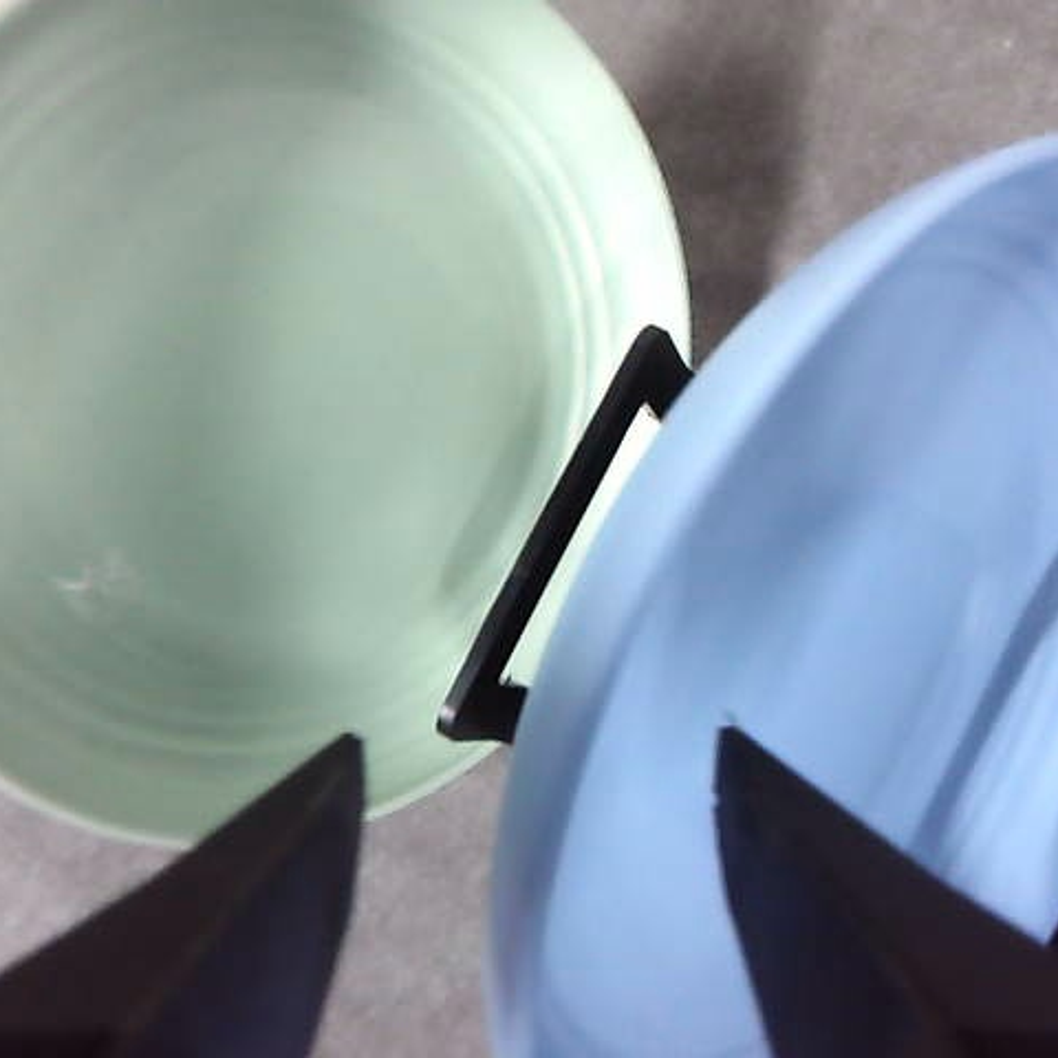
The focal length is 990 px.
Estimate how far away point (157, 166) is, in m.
0.195
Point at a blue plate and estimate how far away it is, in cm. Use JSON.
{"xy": [913, 618], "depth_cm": 19.5}
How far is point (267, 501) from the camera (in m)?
0.231
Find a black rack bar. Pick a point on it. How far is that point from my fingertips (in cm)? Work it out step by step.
Where the fingertips would meet: at (541, 764), depth ≈ 12.3 cm
Black rack bar: at (552, 541), depth ≈ 22.4 cm
Ahead = object depth − fingertip depth = 22.4 − 12.3 = 10.1 cm
Right of the fingertips ≈ 0.3 cm
Down from the fingertips ≈ -2.6 cm
Straight-line distance = √(ahead² + right² + down²) = √(10.1² + 0.3² + (-2.6)²) = 10.4 cm
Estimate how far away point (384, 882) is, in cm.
29.6
